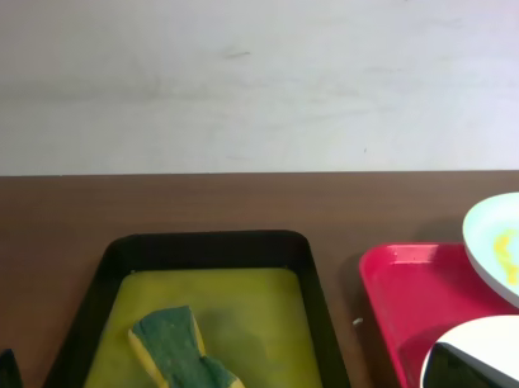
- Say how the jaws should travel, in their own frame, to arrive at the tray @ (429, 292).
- right by 18.1 centimeters; down by 14.5 centimeters; forward by 23.1 centimeters
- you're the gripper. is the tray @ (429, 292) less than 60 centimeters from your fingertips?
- yes
